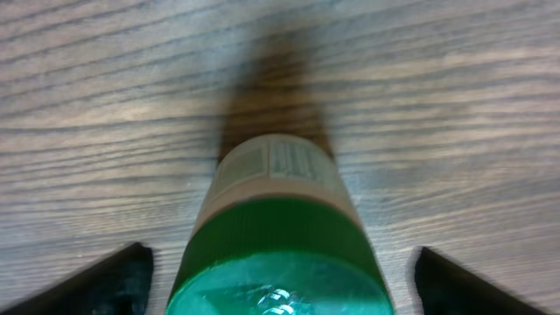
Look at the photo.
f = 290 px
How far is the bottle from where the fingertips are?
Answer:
~2.6 centimetres
